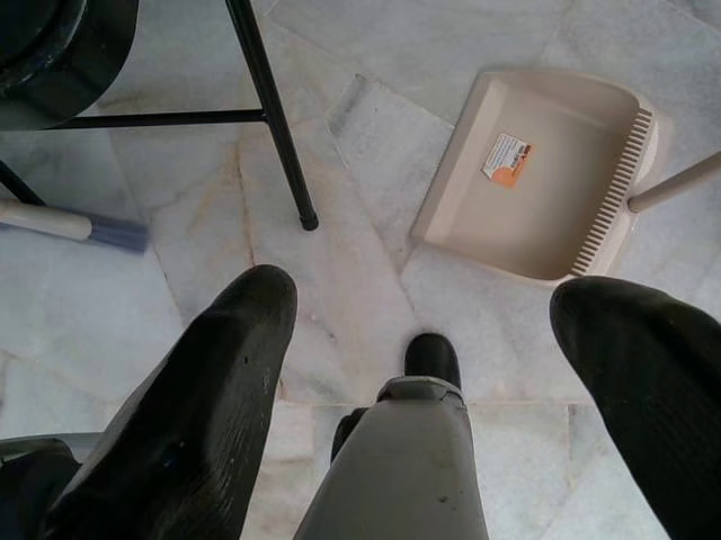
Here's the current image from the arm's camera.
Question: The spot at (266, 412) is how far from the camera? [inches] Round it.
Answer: Around 3 inches

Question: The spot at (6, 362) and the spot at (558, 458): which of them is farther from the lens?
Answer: The spot at (6, 362)

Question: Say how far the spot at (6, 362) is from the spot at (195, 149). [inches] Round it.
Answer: Around 18 inches

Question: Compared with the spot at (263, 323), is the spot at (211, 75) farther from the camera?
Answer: Yep

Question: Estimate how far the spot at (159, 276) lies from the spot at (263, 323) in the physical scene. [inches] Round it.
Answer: Around 27 inches

